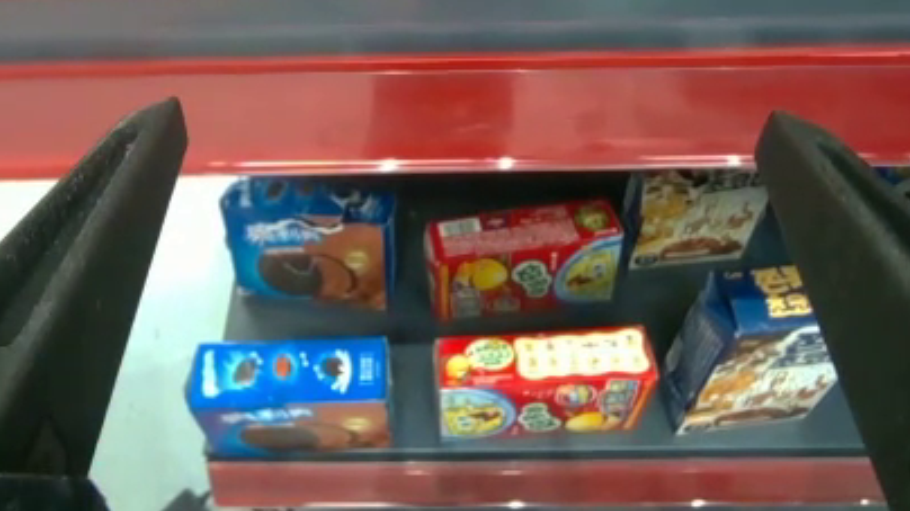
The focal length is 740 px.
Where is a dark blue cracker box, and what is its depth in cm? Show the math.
Position in the image: (284, 397)
Edges: (188, 401), (388, 394)
Span in the image = sqrt((388 - 188)^2 + (401 - 394)^2) = 200 px
Real span: about 13.1 cm
Depth = focal length * real span / span in the image = 740 * 13.1 / 200 = 48.5 cm
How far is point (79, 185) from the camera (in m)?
0.101
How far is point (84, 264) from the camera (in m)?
0.090
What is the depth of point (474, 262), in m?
0.550
